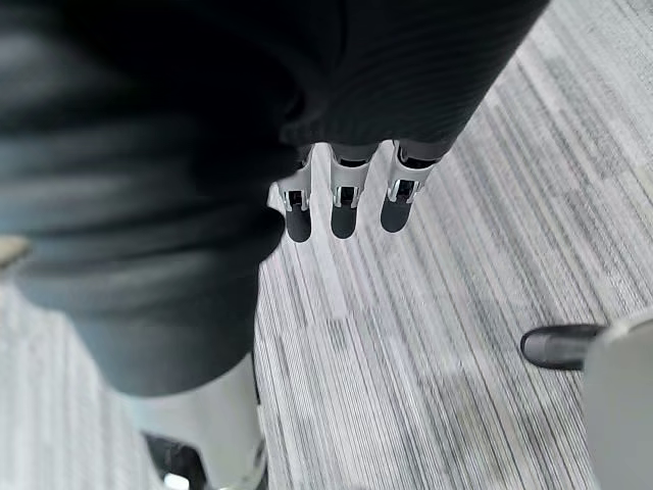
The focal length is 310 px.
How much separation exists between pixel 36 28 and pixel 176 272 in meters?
0.036

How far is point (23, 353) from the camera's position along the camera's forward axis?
90.6cm

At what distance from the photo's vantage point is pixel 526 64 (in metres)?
0.566

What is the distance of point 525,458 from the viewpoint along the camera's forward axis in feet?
1.567

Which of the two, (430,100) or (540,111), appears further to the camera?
(540,111)

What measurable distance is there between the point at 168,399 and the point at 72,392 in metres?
1.014

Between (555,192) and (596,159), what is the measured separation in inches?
3.21

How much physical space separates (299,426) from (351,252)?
1.147ft

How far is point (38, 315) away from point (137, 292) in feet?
3.906

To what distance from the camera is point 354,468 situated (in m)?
0.550

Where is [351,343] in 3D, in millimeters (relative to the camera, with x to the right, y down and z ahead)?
(62, 164, 587)

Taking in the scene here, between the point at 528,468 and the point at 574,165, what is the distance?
1.621ft

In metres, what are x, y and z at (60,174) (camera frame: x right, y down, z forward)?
(-0.035, -0.011, 0.041)

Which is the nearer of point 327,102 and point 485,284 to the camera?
point 327,102

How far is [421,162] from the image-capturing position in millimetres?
138

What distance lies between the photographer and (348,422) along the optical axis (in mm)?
566

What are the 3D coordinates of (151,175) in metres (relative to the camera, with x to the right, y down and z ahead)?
(-0.023, -0.011, 0.043)

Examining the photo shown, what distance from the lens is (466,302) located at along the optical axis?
53.6 cm

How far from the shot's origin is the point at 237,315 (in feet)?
0.197

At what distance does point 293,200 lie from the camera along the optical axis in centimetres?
15.3

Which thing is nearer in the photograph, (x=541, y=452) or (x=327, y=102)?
(x=327, y=102)
